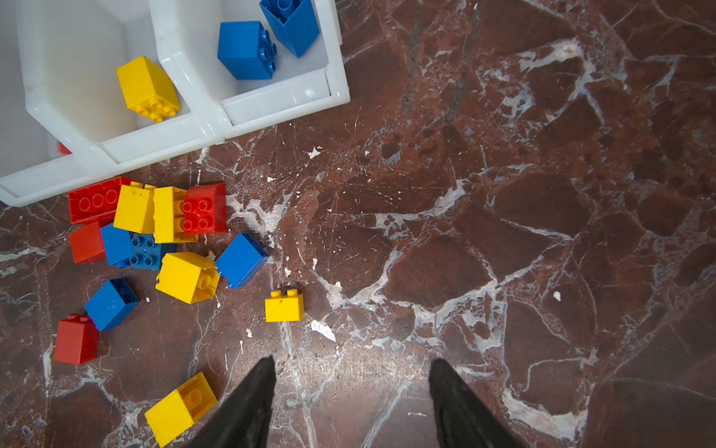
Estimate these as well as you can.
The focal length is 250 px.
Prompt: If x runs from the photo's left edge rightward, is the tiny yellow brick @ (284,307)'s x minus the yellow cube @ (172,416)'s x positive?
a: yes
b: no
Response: a

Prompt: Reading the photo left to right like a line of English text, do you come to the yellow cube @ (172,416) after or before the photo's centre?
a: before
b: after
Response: a

